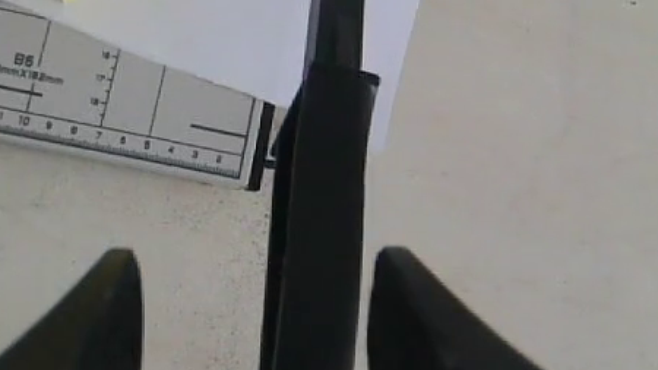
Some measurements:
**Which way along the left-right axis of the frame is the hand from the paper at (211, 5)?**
right

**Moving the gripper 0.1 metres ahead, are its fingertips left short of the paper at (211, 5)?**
yes

